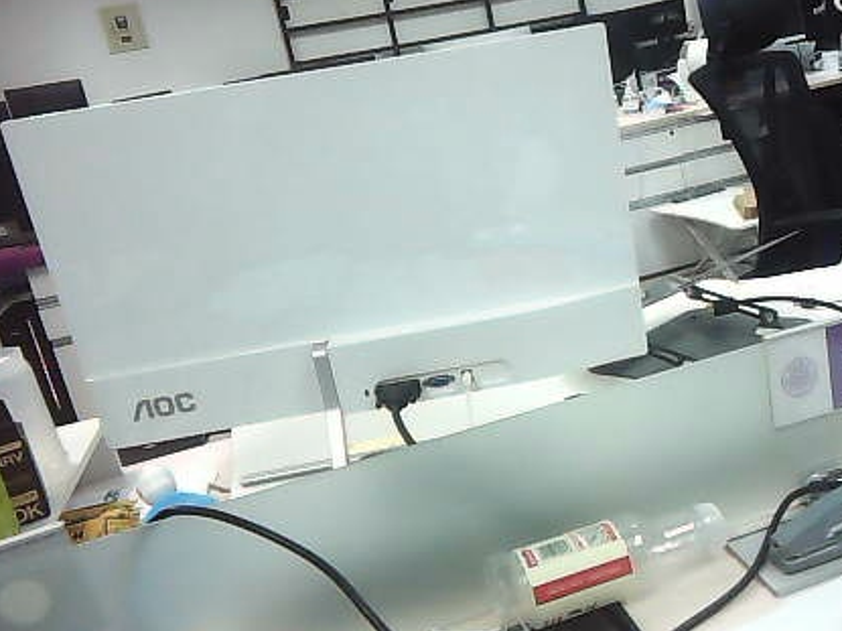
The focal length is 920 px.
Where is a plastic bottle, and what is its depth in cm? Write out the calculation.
Position in the image: (601, 563)
Edge pixels: (494, 599), (722, 522)
Size in pixels = √((722 − 494)² + (599 − 522)²) = 241 px
Actual size ≈ 20.2 cm
Depth = focal length × actual size ÷ size in pixels = 920 × 20.2 ÷ 241 = 77.1 cm
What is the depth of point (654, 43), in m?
5.94
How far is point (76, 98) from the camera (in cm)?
498.5
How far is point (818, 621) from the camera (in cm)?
69.1
